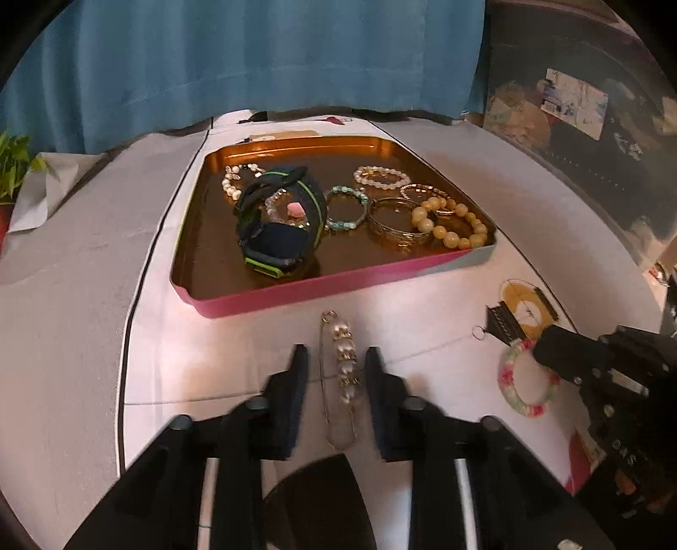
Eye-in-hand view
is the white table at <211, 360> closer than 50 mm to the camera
nope

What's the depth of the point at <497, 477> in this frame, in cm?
about 4.4 cm

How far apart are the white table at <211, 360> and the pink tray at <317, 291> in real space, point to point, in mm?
about 73 mm

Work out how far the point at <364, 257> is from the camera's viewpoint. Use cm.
about 18.4 cm

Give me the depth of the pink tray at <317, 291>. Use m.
about 0.151 m

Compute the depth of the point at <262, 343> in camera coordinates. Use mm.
about 135 mm

